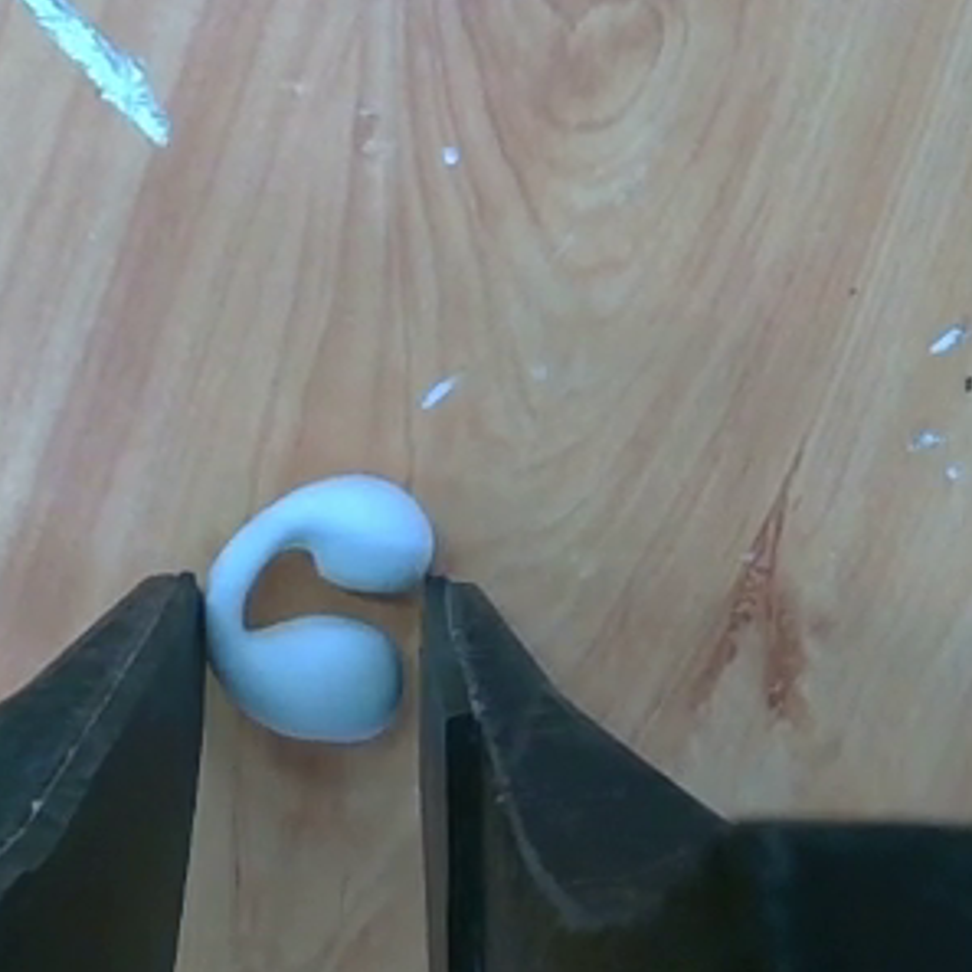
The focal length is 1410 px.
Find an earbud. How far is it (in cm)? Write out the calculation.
Location: (309, 672)
Edges: (282, 735), (341, 477)
Size in the image = √((341 - 282)² + (735 - 477)²) = 265 px
Actual size ≈ 2.9 cm
Depth = focal length × actual size / size in the image = 1410 × 2.9 / 265 = 15.4 cm
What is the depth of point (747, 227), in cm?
14.8
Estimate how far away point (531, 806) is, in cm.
8.6
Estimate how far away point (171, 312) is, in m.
0.15
